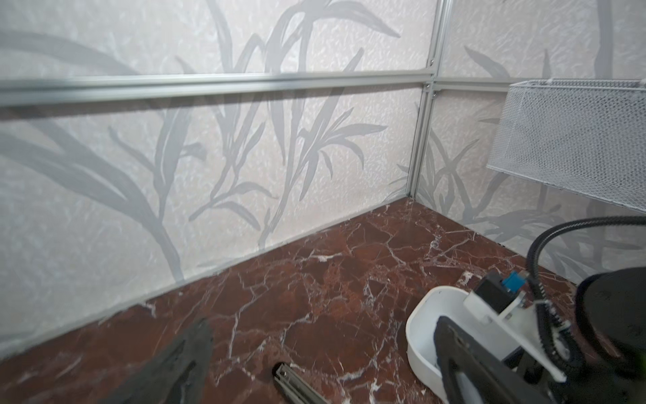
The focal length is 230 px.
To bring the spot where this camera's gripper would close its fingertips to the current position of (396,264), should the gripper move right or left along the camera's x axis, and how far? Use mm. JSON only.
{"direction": "right", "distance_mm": 186}

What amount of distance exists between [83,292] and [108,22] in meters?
0.466

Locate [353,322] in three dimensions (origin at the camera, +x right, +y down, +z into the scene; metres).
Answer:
(0.060, 0.218, 0.435)

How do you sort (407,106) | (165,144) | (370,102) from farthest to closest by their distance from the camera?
1. (407,106)
2. (370,102)
3. (165,144)

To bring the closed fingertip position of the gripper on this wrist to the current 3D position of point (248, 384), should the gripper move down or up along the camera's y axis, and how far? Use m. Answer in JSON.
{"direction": "down", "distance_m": 0.216}

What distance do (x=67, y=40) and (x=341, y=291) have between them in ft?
1.983

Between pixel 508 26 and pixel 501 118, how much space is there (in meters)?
0.213

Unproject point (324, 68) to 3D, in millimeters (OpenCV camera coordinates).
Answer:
(6, -302, 555)

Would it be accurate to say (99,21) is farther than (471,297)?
Yes

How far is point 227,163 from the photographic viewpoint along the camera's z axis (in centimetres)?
51.6

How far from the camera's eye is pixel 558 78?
1.598ft

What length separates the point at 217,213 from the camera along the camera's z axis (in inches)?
21.46

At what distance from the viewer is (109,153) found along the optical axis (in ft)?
1.316

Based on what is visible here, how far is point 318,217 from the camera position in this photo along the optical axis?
28.22 inches

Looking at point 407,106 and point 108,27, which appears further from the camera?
point 407,106

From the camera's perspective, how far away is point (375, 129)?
2.343 feet

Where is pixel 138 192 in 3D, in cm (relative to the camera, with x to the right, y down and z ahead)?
(-36.0, -1.6, 44.5)

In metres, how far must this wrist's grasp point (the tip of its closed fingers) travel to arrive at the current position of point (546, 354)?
0.249

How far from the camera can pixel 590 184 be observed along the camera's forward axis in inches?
17.08

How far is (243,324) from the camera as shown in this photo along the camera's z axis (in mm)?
436

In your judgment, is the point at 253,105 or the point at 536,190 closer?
the point at 253,105

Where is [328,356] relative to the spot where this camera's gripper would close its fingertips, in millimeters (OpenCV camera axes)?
(11, 195, 291)

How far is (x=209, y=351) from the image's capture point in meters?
0.094

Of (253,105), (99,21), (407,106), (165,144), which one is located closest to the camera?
(99,21)

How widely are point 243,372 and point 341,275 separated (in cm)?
26.1

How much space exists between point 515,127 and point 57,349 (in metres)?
1.019

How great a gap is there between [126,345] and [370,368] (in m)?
0.431
